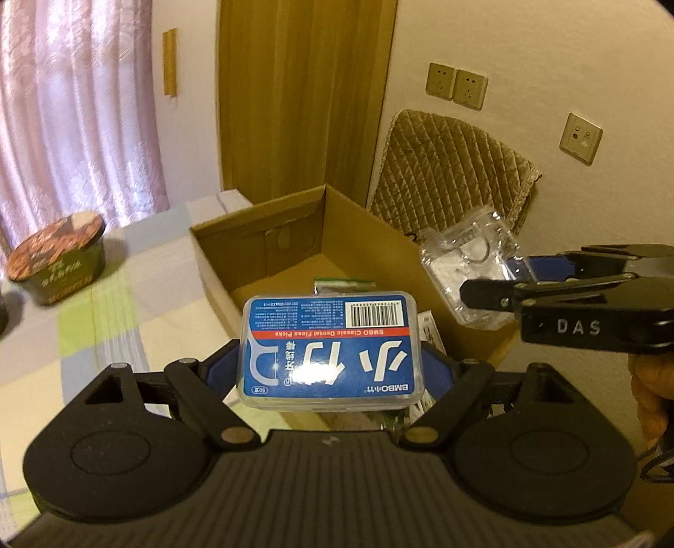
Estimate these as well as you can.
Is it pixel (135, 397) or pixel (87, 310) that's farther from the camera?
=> Pixel (87, 310)
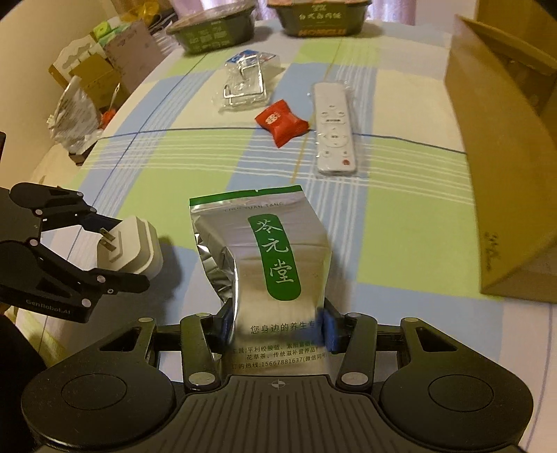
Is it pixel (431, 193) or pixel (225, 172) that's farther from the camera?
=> Pixel (225, 172)
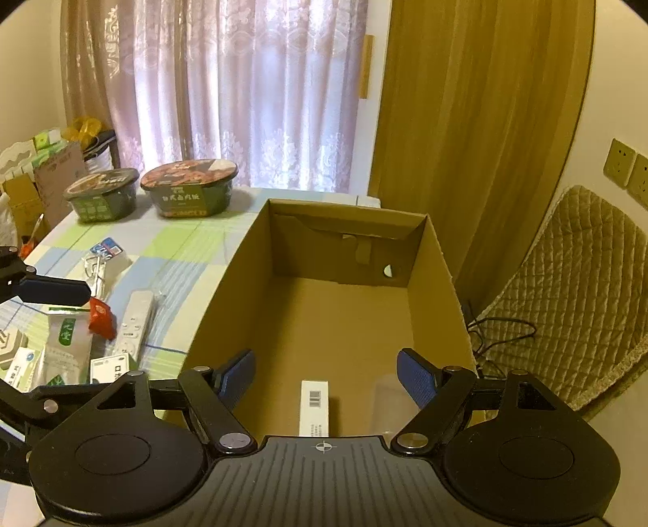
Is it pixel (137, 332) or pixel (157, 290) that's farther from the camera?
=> Pixel (157, 290)
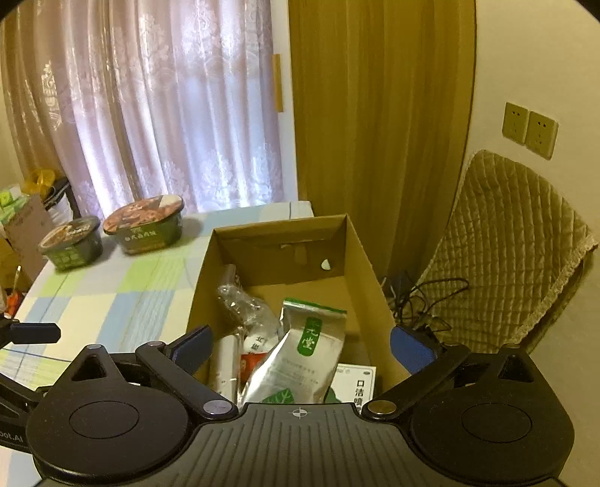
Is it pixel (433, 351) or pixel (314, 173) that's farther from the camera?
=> Pixel (314, 173)
